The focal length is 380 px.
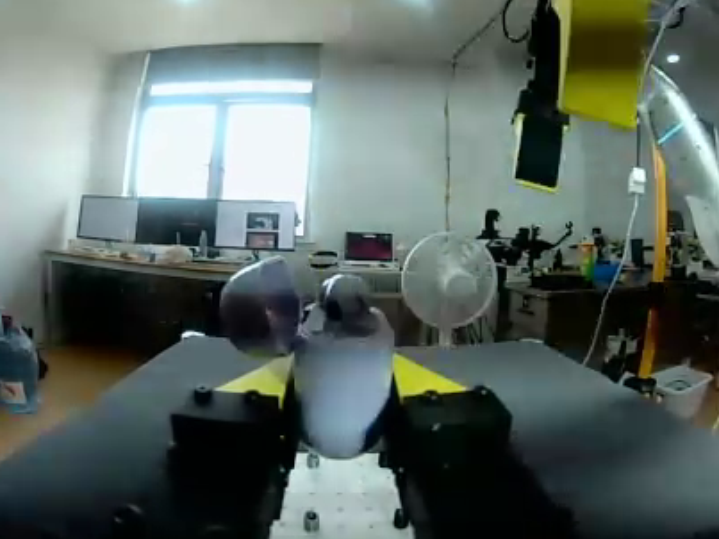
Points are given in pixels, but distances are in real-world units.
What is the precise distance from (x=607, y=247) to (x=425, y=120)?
1.736 meters

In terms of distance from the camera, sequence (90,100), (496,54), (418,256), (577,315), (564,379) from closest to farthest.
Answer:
1. (564,379)
2. (418,256)
3. (577,315)
4. (90,100)
5. (496,54)

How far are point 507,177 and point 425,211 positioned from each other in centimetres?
76.3

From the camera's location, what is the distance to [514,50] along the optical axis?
2.754 meters

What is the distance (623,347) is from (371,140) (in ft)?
7.467

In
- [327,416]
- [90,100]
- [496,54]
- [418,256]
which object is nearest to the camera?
[327,416]

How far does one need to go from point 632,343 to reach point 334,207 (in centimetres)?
221.5

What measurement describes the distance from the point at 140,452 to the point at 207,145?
301.9 centimetres

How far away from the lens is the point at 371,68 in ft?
9.050

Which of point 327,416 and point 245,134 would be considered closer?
point 327,416

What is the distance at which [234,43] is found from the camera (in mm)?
2588

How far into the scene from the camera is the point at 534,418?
14.78 inches

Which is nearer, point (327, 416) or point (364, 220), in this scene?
point (327, 416)

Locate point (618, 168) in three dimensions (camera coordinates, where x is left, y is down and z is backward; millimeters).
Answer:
(-2460, -842, -2836)

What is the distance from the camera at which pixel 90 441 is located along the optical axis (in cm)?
25.5

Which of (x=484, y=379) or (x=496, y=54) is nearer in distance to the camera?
(x=484, y=379)

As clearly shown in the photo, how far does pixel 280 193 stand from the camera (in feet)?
9.468

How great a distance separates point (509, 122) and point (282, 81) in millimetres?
1935

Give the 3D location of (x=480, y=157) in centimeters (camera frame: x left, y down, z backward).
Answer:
(-99.2, -87.5, -283.0)

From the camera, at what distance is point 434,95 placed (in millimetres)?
2791

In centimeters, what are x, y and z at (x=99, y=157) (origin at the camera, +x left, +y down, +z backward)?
(227.2, -89.6, -259.1)

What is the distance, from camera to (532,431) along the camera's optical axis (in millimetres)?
348

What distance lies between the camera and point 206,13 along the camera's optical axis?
2.119 meters
